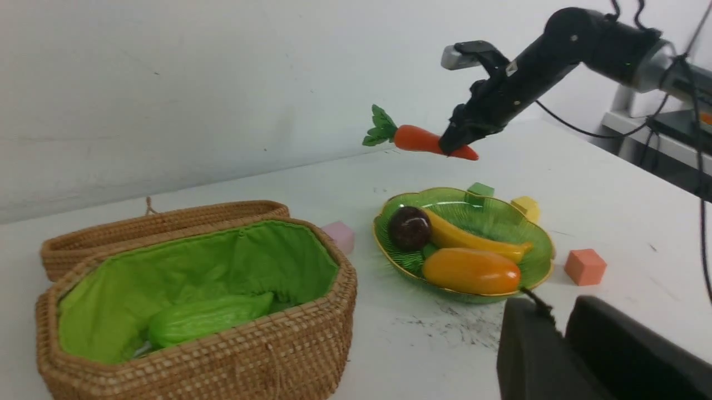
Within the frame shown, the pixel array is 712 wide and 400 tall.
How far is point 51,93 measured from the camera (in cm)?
65.5

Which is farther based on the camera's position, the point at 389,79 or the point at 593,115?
the point at 593,115

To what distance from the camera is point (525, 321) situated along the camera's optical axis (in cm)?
10.1

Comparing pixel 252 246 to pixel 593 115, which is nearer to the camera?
pixel 252 246

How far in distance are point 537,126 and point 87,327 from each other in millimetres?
1037

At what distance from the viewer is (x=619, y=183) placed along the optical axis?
37.94 inches

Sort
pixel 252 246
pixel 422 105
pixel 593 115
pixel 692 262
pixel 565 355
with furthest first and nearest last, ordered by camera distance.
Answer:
pixel 593 115
pixel 422 105
pixel 692 262
pixel 252 246
pixel 565 355

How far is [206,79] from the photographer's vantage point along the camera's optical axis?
0.750 meters

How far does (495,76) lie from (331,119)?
13.63 inches

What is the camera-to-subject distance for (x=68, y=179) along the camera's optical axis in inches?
28.60

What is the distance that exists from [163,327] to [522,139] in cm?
87.7

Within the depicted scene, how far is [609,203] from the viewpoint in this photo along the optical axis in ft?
2.912

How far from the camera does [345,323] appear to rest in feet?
1.547

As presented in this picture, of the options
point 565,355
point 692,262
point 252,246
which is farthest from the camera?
point 692,262

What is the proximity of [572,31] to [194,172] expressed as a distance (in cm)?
58.7

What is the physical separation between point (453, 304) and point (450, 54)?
31.9 centimetres

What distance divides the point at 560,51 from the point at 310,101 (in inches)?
16.74

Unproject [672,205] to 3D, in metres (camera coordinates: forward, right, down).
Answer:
(0.900, 0.556, -0.001)

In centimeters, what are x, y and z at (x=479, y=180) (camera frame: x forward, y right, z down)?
(92.7, 22.0, -4.8)

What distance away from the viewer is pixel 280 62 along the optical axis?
0.795m

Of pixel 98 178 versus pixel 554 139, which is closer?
pixel 98 178

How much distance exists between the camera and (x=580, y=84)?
3.980 ft

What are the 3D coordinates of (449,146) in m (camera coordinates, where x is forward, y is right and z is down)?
(0.718, 0.127, -0.085)
